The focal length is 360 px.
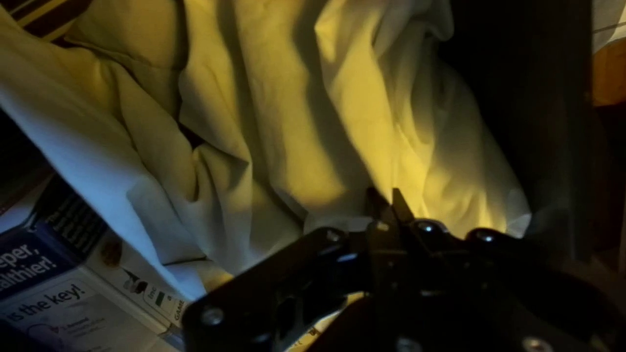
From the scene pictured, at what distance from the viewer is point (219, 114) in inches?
6.68

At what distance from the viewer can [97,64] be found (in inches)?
8.29

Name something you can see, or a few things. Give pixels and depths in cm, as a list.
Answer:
- white cloth (274, 122): 16.9 cm

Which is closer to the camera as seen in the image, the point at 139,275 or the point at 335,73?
the point at 335,73

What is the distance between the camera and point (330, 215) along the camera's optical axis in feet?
0.551

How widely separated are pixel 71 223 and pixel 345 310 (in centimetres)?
15.5

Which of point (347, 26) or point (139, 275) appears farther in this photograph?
point (139, 275)

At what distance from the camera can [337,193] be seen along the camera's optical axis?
0.550ft

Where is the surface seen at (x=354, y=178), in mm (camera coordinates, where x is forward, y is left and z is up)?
(166, -18, 0)

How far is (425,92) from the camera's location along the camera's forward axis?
0.169 metres

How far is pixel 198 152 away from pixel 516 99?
150 millimetres

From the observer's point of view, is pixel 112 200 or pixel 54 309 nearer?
pixel 112 200

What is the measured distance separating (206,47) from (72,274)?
0.427ft

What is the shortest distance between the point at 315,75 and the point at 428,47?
0.057 metres

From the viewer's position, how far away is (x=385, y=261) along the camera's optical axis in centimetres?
10.0

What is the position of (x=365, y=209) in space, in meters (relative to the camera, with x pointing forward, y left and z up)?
(0.162, -0.023, -0.015)

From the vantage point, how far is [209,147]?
0.183m

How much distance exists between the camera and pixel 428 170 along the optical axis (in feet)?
0.548
